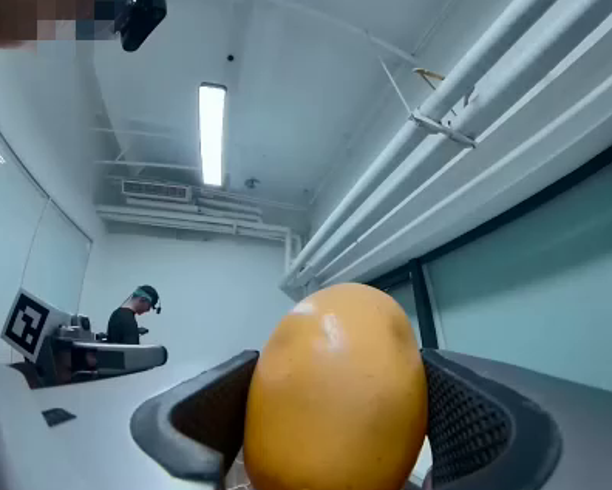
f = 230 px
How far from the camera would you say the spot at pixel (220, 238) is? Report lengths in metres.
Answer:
approximately 3.646 m
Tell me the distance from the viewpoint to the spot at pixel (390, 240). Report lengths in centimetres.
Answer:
approximately 191.6 cm
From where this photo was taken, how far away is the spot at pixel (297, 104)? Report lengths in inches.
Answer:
approximately 86.6 in
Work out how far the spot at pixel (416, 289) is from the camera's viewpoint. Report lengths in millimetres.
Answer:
approximately 1869 mm
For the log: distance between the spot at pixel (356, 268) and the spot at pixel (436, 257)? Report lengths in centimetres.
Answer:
approximately 90.3 cm
